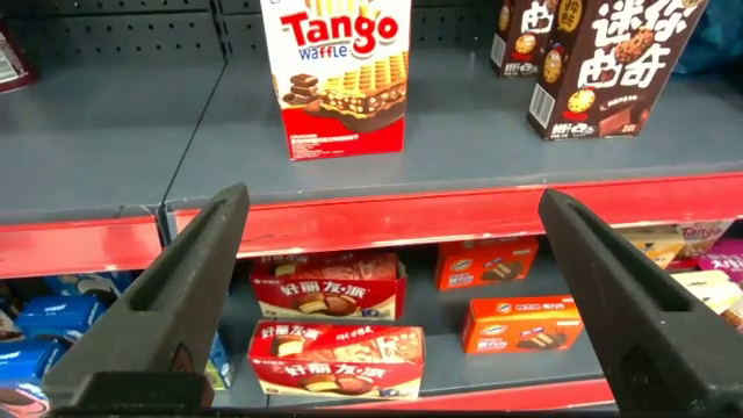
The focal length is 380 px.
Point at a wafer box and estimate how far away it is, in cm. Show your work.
Position in the image: (343, 76)
Opposite edges: (273, 80), (408, 80)
Size in the image = 408 − 273 = 135 px
Real size ≈ 10.6 cm
Distance from the camera = focal length × real size ÷ size in the image = 380 × 10.6 ÷ 135 = 29.8 cm
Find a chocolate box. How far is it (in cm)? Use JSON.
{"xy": [604, 64], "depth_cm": 28.7}
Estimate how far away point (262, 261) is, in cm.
61.3
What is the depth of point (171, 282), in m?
0.085
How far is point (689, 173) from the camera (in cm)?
29.5
